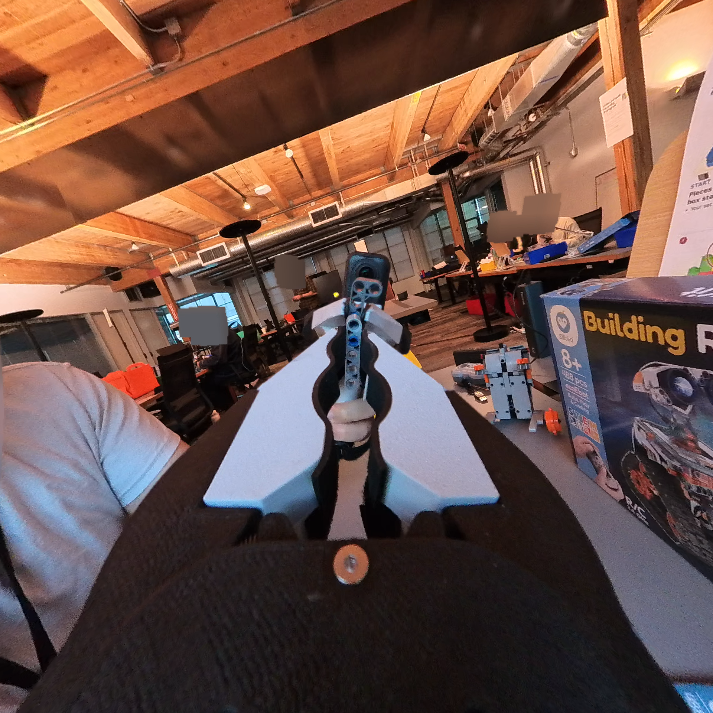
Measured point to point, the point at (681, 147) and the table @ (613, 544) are 0.393 metres apart.
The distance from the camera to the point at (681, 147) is 0.298 metres.
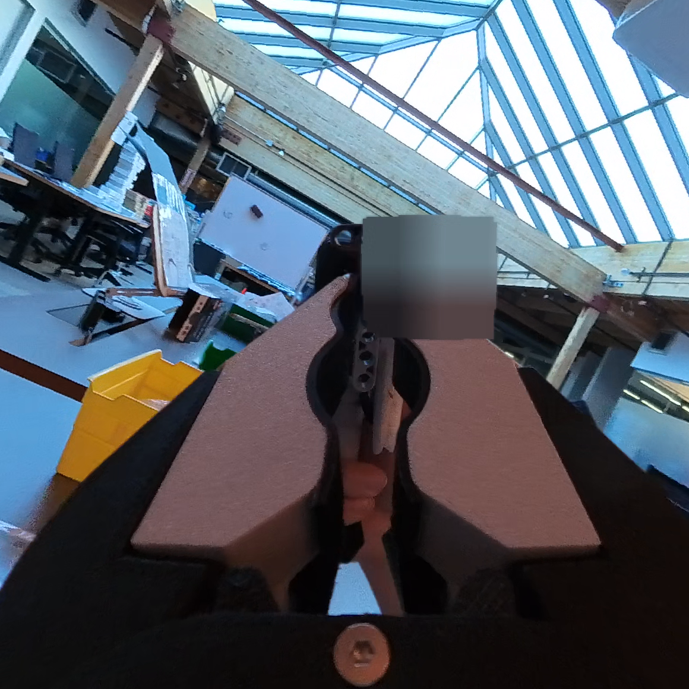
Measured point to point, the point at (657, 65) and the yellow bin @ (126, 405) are 2.597 metres apart.
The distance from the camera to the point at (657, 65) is 2.006 metres.
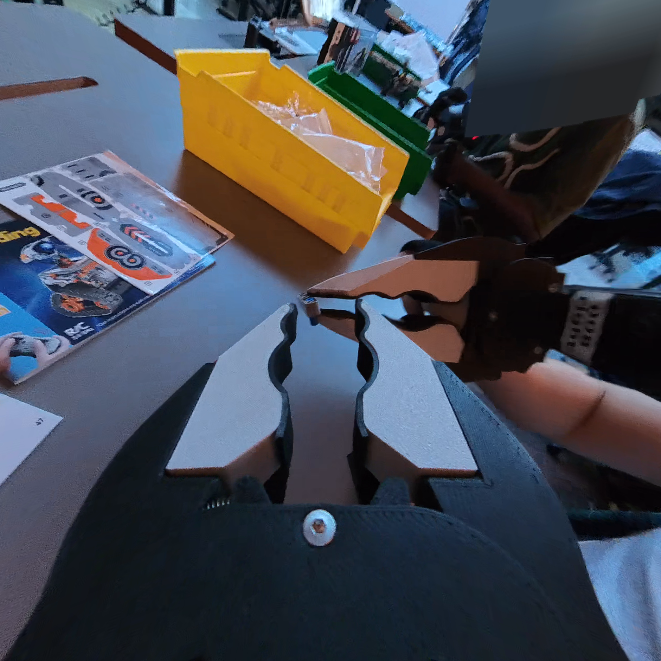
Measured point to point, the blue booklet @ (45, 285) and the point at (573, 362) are 1.524 metres apart.
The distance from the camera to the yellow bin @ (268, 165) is 0.360 metres.
